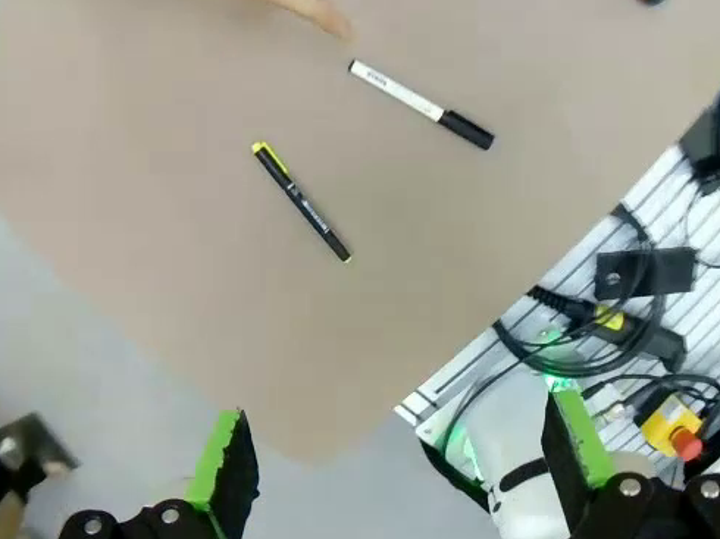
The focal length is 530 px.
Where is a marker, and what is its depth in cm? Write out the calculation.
Position in the image: (437, 113)
Endpoints: (352, 64), (491, 143)
Size in pixels = sqrt((491 - 352)^2 + (143 - 64)^2) = 160 px
Real size: about 13.5 cm
Depth = focal length * real size / size in pixels = 530 * 13.5 / 160 = 44.7 cm
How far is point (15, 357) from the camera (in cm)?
162.8
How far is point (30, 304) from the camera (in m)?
1.548
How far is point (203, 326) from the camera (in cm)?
52.0
